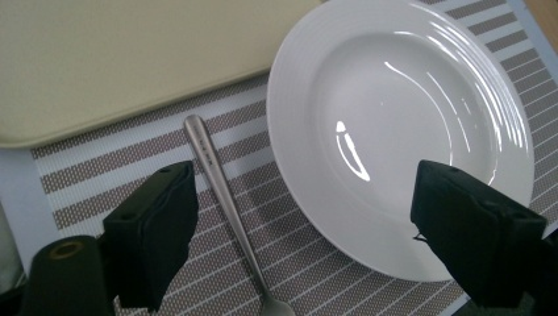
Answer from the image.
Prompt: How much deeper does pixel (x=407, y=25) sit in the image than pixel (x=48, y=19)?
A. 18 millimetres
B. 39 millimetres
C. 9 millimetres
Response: B

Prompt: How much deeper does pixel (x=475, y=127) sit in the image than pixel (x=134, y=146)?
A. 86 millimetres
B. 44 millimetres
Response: B

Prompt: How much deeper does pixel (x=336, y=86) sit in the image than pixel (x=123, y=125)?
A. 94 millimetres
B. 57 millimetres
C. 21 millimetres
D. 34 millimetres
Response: D

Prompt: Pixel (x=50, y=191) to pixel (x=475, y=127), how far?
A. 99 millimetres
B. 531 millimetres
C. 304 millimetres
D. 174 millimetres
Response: C

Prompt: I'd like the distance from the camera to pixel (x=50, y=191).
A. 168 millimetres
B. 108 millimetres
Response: A

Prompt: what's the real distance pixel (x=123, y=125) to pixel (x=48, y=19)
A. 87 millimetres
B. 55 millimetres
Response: A

